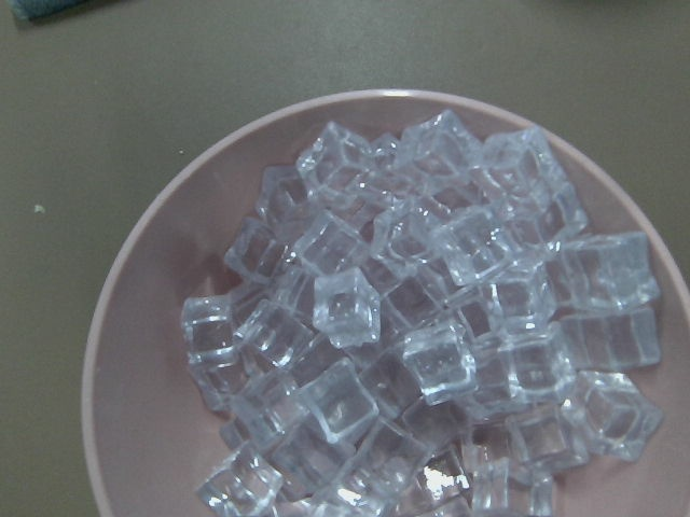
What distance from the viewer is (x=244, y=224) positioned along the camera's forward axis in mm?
204

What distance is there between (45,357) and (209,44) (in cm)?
19.4

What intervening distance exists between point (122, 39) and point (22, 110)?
70 mm

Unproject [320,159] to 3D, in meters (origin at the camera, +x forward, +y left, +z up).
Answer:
(0.188, 0.010, 0.037)

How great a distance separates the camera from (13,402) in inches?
10.10

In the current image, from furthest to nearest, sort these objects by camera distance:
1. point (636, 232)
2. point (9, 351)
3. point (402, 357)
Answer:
point (9, 351) > point (402, 357) > point (636, 232)

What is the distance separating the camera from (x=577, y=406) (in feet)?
0.611

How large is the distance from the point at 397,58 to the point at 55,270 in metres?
0.221

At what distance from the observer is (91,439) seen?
0.524ft

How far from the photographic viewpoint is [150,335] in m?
0.190

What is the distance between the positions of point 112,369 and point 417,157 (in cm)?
13.1

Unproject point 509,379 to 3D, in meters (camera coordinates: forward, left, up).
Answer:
(0.189, -0.062, -0.047)

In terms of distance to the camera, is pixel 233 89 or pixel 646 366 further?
pixel 233 89

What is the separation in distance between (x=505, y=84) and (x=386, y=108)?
0.133 m

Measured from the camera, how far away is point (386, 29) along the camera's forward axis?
286mm

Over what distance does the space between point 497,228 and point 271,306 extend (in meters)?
0.094

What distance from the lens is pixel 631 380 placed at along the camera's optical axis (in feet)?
0.583

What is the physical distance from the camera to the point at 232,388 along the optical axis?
8.21 inches

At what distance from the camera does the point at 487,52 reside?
11.07 inches

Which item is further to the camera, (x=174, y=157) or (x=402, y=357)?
(x=174, y=157)

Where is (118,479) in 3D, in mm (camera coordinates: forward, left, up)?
(165, 76, -74)

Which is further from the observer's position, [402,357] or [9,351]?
[9,351]

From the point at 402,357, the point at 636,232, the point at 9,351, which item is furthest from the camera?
the point at 9,351
